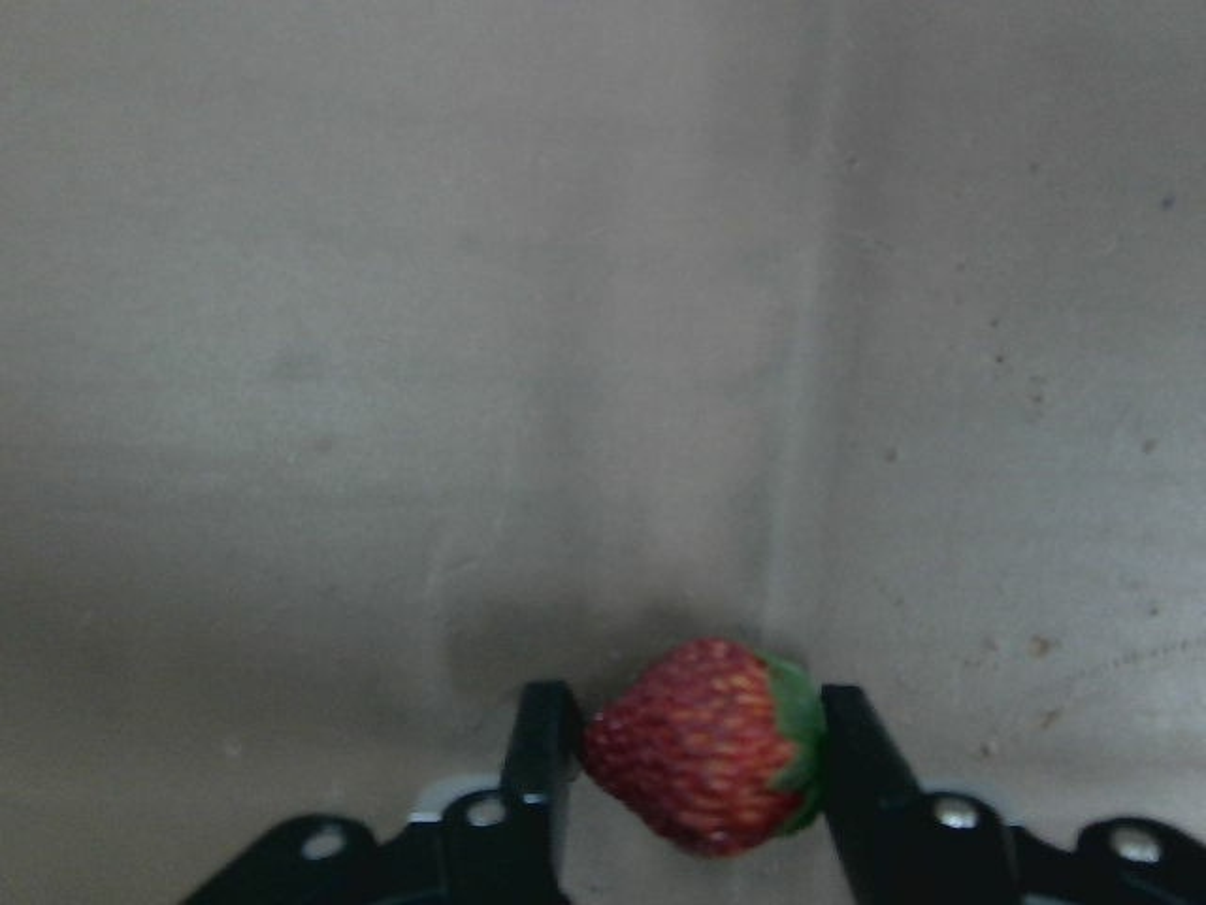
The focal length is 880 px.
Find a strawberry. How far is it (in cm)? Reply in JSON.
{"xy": [709, 745], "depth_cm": 13.1}
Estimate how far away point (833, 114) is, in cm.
13.7
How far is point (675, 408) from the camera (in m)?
0.145
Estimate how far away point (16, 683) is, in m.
0.145
